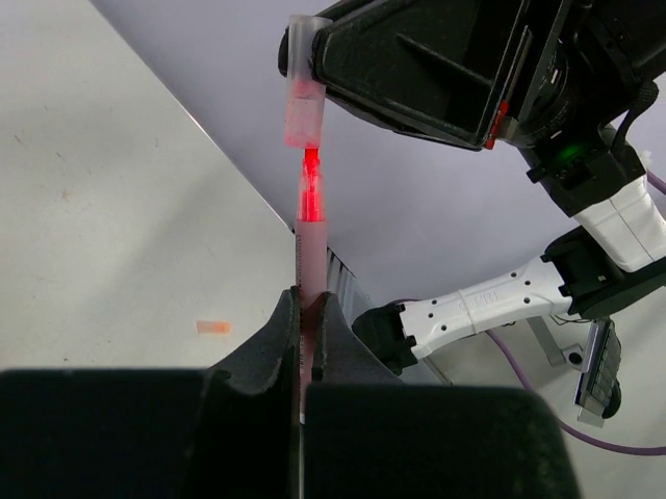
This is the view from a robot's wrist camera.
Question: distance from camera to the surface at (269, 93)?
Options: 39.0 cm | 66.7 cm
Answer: 66.7 cm

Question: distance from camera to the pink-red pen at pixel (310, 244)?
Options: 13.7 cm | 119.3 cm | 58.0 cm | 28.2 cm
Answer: 13.7 cm

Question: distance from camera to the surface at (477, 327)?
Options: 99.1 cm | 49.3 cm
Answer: 49.3 cm

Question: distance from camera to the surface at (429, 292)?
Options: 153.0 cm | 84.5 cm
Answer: 84.5 cm

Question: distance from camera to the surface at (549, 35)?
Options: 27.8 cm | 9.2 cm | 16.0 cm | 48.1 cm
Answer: 16.0 cm

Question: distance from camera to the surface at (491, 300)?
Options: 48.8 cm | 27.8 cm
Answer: 48.8 cm

